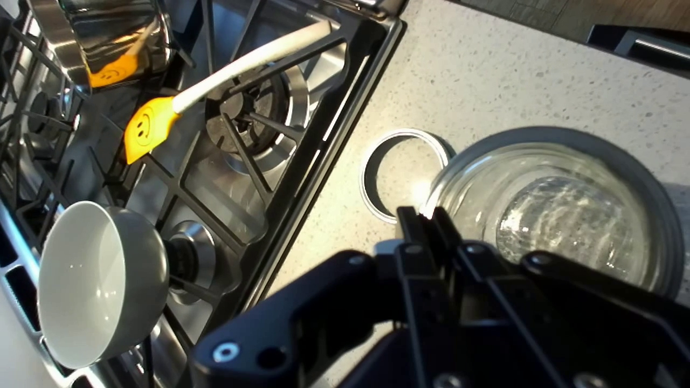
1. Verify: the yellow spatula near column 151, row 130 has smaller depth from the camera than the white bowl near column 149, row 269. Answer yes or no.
no
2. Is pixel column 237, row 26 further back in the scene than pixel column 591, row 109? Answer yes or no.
yes
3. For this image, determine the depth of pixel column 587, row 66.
29.7 cm
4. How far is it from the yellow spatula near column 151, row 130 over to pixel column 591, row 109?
46.3 cm
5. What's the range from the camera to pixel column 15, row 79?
76.7 cm
